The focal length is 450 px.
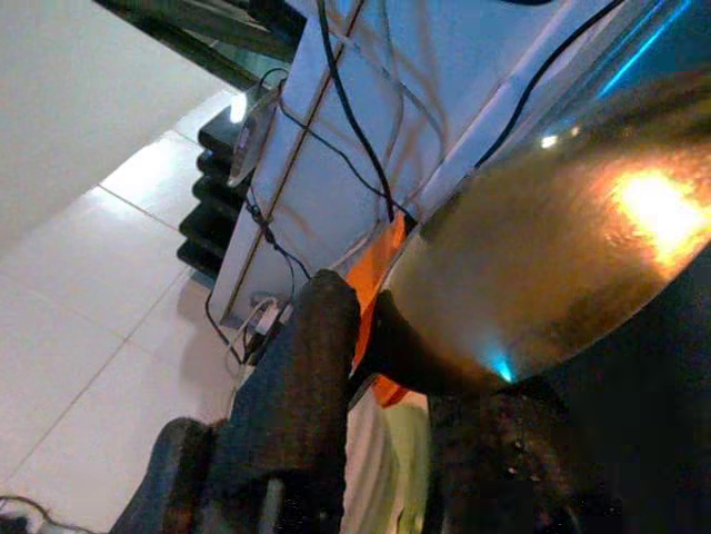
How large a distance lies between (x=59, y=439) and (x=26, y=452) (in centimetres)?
4.3

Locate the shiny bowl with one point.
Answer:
(533, 278)

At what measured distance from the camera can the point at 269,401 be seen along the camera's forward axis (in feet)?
0.207

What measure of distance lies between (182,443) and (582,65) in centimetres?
40.1

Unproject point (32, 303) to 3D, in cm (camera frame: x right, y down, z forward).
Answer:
(-57.5, 7.6, 79.2)

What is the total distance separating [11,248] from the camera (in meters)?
0.824

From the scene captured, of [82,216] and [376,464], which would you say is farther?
[82,216]

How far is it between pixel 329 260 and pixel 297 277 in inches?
3.54

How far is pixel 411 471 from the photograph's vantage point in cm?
25.2

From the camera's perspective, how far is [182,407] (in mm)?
793

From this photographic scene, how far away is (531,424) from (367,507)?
0.197m

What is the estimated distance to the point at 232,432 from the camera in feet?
0.207

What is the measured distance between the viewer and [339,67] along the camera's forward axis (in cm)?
45.0

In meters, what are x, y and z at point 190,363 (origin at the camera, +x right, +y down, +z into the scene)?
(-0.308, 0.192, 0.834)

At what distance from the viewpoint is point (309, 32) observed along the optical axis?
16.92 inches

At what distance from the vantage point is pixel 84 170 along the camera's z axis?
954 millimetres

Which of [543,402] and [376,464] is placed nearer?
[543,402]

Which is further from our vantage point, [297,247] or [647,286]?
[297,247]
